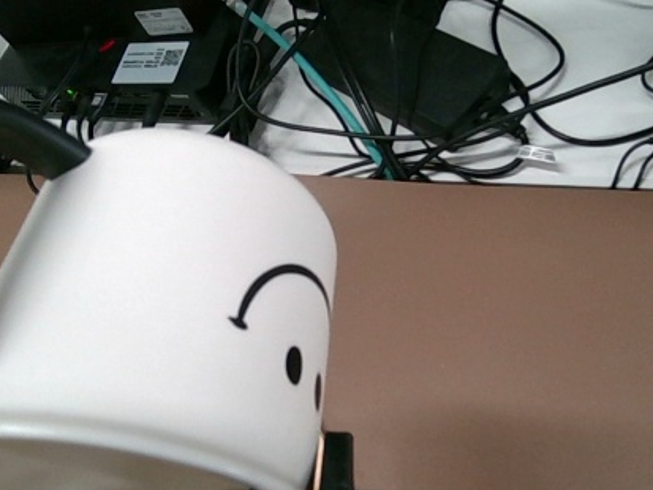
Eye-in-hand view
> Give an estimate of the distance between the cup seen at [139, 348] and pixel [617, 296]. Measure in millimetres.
376 mm
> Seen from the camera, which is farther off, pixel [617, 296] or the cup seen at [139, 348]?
pixel [617, 296]
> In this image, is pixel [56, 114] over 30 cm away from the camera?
yes
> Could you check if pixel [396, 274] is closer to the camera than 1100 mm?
yes
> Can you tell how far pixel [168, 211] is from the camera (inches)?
5.6 in
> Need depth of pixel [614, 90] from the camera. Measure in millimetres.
499 mm
